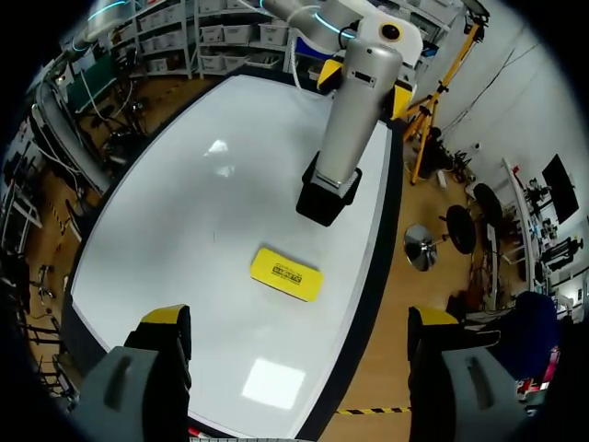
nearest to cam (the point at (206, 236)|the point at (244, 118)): the point at (206, 236)
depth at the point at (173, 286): 10.6 inches
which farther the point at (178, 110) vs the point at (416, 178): the point at (416, 178)
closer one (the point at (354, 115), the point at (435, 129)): the point at (354, 115)
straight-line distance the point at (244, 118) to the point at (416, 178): 63.8 inches
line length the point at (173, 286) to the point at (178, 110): 19.7 inches
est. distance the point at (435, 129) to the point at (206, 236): 81.3 inches
